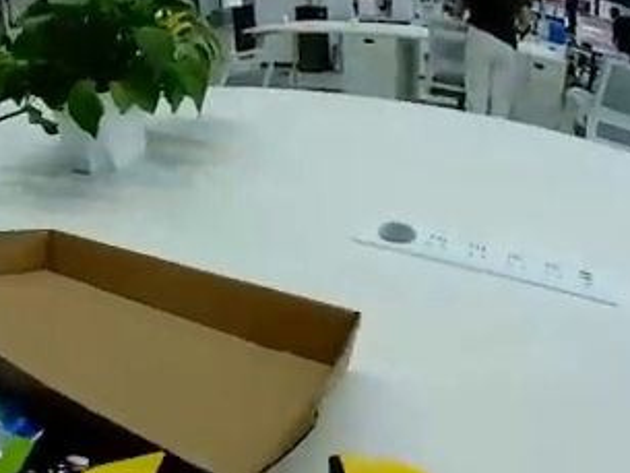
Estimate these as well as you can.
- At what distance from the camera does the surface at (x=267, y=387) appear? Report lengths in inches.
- 9.0in
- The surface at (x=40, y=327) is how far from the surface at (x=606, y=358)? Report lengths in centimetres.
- 42.7cm
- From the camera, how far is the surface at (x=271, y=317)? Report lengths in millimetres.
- 292mm
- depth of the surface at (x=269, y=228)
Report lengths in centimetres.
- 46.2cm
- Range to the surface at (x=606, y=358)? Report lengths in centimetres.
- 29.6cm
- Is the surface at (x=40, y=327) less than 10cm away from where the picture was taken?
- No
